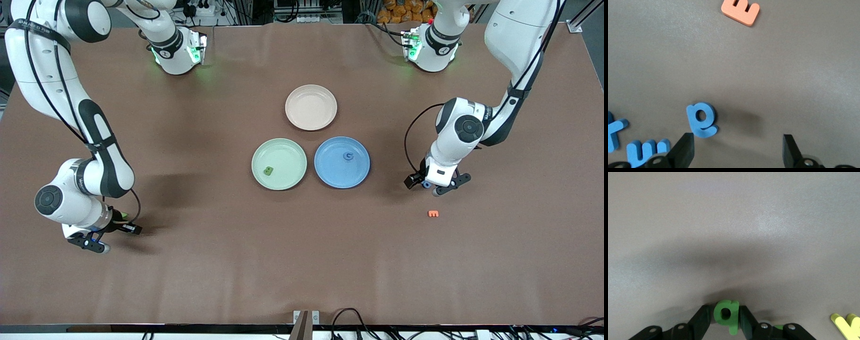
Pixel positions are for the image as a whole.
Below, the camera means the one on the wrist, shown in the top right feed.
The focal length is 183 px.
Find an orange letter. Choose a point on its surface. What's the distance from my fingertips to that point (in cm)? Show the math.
Where the fingertips would meet: at (738, 145), depth ~ 16.4 cm
Orange letter: at (740, 8), depth ~ 16.2 cm
Forward = object depth - fingertip depth = 16.2 - 16.4 = -0.2 cm
Right of the fingertips ~ 0.3 cm
Down from the fingertips ~ -12.3 cm
Straight-line distance = sqrt(forward**2 + right**2 + down**2) = sqrt((-0.2)**2 + 0.3**2 + (-12.3)**2) = 12.3 cm
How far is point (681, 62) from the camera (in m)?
0.17
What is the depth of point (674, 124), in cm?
17.5
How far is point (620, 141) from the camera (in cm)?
17.3
